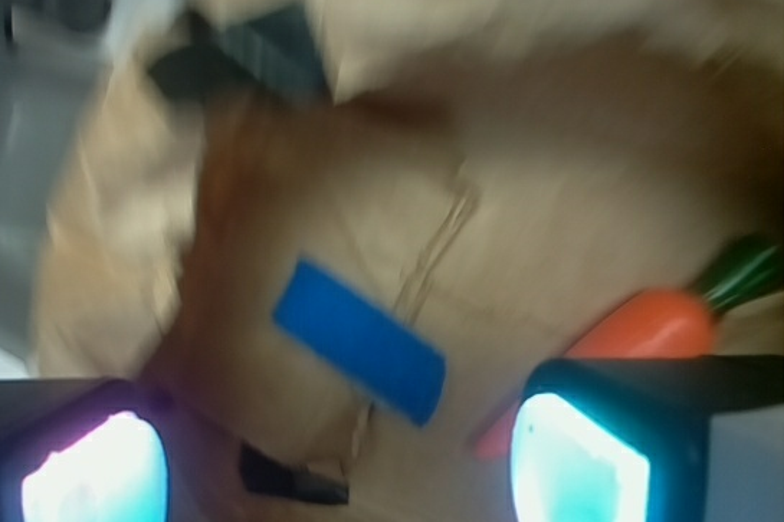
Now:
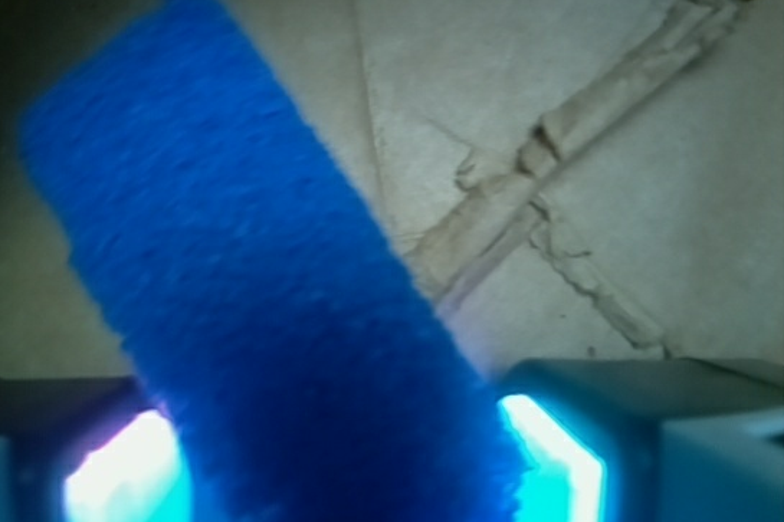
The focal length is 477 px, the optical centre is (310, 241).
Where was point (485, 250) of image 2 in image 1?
[415, 300]
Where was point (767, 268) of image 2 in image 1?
[513, 277]
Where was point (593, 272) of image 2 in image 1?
[452, 296]
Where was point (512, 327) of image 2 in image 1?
[431, 321]
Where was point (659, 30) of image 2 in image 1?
[454, 207]
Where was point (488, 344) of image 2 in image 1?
[426, 329]
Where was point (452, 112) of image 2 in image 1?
[391, 257]
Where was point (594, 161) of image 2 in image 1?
[443, 259]
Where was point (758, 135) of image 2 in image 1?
[500, 231]
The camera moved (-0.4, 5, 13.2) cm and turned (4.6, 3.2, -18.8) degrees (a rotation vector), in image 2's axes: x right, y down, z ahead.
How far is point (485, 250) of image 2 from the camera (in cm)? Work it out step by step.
Same point in image 1: (415, 300)
Lens distortion: small
With the camera's turn undone = (415, 300) rotated by (-4.6, -3.2, 18.8) degrees = (358, 365)
Disparity in x = 358 - 485 = -127 px
Pixels from centre = 358 - 310 = 48 px
Depth = (focal length · move right - pixels from centre · move ahead) / disparity = (477 · (-0.4) - 48 · 13.2) / (-127) = (-190.8 - 633.6) / (-127) = -824.4 / (-127) = 6.5 cm
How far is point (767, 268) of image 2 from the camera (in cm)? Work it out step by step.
Same point in image 1: (513, 277)
Lens distortion: too large to triangulate
Depth by eye ≈ 6.1 cm
